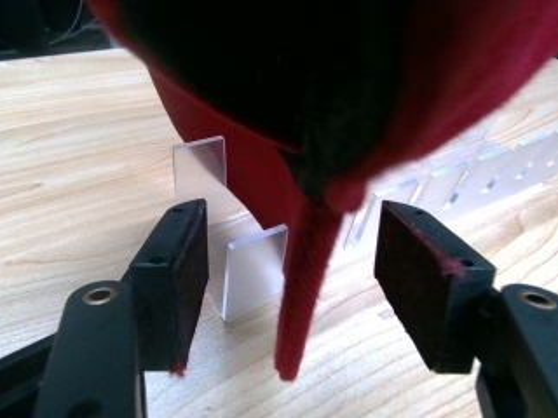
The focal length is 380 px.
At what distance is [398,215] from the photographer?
0.335 feet

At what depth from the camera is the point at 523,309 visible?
0.225 ft

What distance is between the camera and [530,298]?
0.073 m

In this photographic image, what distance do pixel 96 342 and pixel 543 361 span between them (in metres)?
0.067

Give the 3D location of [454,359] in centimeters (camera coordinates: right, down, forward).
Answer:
(3.7, 3.2, 8.2)

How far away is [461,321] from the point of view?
0.260ft

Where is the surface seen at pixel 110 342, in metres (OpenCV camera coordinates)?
(-0.026, 0.021, 0.057)

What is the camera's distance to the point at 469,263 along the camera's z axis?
0.258ft

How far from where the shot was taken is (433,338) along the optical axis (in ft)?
0.275

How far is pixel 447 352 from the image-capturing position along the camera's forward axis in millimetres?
81

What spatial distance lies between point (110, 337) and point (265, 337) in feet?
0.638

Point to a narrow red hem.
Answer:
(306, 288)

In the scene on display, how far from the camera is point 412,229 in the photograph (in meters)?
0.093
